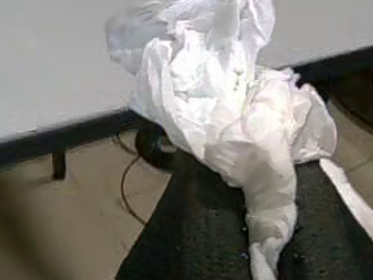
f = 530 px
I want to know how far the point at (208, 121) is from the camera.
Around 79 mm
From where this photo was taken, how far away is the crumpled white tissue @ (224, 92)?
Around 84 mm
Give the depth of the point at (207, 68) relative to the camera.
Around 88 mm
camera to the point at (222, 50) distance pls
Around 92 mm
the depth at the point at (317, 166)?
Around 80 mm
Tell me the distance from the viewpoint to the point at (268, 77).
Around 92 mm
